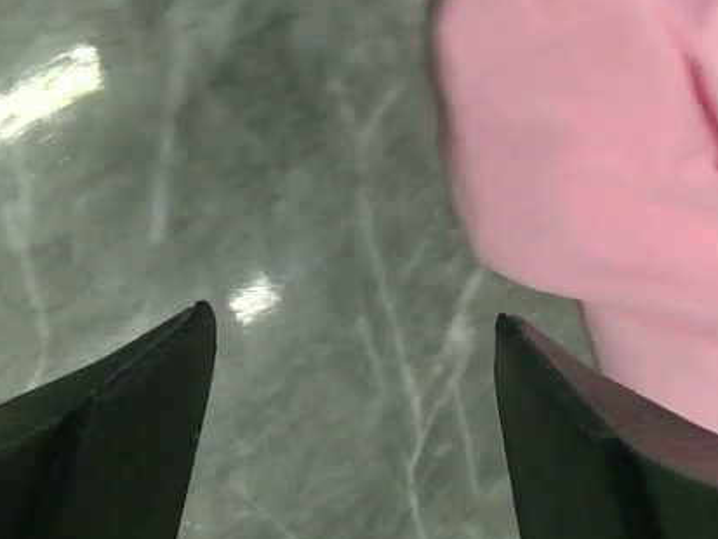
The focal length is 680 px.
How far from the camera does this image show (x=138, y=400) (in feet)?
0.345

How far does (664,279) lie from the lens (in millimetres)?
293

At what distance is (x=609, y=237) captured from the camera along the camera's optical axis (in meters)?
0.281

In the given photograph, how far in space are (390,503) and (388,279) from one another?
105 mm

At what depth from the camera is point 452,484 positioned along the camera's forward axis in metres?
0.314

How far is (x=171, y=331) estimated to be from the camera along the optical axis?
5.01 inches

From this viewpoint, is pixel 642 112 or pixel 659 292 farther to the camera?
pixel 659 292

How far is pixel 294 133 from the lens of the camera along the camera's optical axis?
249 millimetres

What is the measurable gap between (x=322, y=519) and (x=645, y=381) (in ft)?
0.523

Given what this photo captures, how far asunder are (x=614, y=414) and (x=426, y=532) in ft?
0.821

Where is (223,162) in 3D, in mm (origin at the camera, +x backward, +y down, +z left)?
(-245, -39, 49)

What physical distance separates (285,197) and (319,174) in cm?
1.5

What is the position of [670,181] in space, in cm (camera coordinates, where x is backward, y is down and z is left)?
(-27.6, -3.6, -12.9)

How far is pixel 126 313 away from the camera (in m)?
0.250

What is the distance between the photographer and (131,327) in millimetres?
252

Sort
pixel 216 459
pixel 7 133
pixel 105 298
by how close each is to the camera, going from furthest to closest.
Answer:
pixel 216 459, pixel 105 298, pixel 7 133

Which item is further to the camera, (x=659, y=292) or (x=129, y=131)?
(x=659, y=292)

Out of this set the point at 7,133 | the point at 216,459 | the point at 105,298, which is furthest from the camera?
the point at 216,459

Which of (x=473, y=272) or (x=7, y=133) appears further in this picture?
(x=473, y=272)

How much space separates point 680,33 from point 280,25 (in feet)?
0.492

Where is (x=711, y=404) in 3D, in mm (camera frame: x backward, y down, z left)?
(-322, 65, -170)

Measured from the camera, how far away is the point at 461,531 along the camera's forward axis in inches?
12.71

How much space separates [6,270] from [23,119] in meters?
0.052
